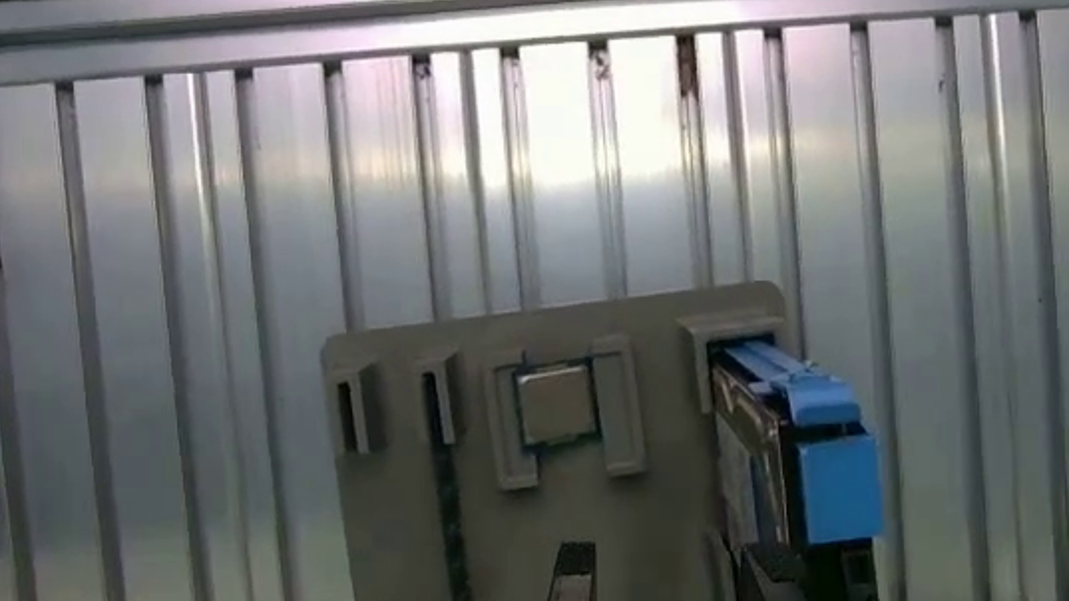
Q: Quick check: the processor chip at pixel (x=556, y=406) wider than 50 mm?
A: No
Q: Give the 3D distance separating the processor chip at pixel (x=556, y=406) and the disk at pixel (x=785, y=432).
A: About 15.5 cm
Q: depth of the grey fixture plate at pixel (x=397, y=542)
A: About 35.2 cm
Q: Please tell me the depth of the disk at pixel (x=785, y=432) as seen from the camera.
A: About 20.6 cm
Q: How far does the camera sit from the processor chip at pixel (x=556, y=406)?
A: About 34.3 cm
